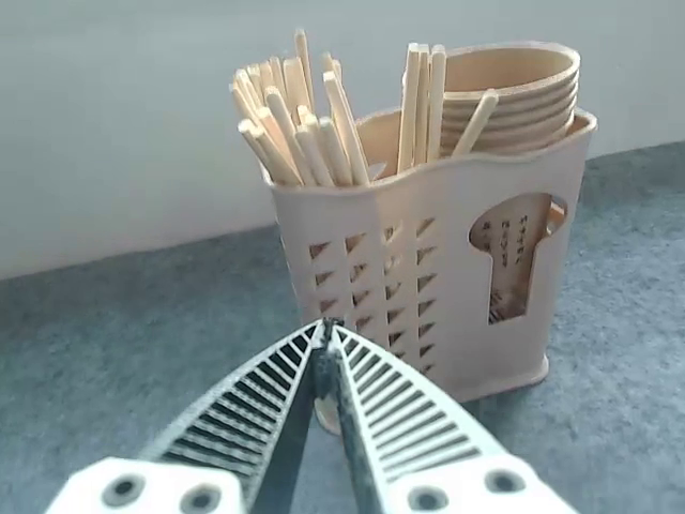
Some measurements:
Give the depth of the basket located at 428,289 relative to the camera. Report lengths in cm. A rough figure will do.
About 23 cm
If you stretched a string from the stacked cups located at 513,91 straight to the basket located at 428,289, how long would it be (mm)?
About 94 mm
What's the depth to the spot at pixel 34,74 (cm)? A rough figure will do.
About 39 cm
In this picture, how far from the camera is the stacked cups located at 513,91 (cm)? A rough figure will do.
About 19 cm
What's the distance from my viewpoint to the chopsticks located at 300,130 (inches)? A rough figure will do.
About 7 in
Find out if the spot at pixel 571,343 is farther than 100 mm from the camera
Yes
